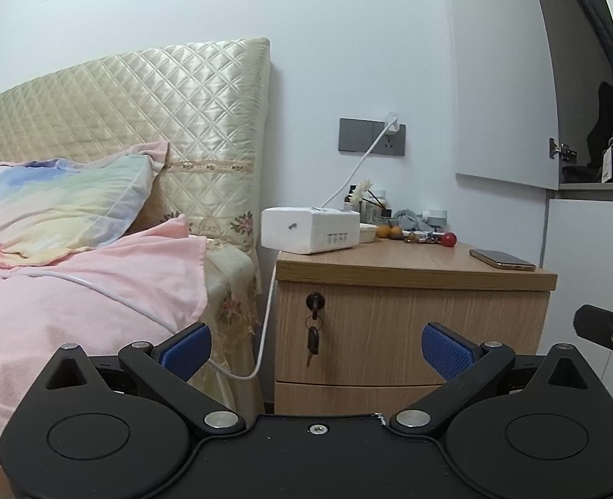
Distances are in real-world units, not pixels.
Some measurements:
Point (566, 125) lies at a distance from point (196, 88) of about 103.3 centimetres.
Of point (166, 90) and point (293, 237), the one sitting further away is point (166, 90).
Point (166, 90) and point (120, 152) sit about 18.2 centimetres from each other.
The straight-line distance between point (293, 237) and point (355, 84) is 54.7 centimetres.
